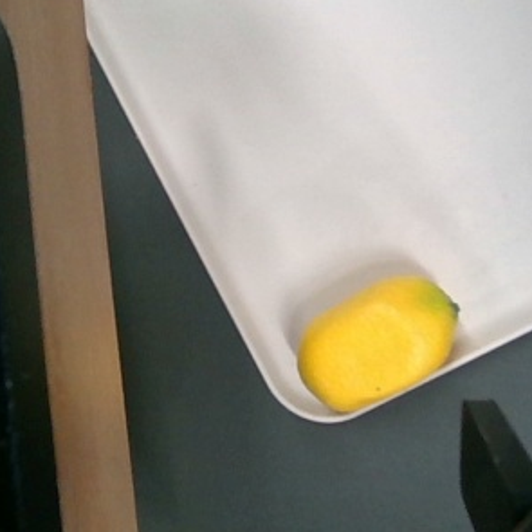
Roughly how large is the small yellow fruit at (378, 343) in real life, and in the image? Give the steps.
Real size ≈ 8.1 cm
Edge pixels: (304, 384), (451, 303)
Apparent size = √((451 - 304)² + (384 - 303)²) = 168 px
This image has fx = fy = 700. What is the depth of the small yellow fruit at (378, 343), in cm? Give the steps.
Distance from the camera = focal length · real size / apparent size = 700 · 8.1 / 168 = 33.8 cm
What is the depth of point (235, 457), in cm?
38.7
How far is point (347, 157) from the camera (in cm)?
37.0
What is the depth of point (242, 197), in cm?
38.2
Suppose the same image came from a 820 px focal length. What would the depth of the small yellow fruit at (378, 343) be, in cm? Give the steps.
Distance from the camera = focal length · real size / apparent size = 820 · 8.1 / 168 = 39.5 cm
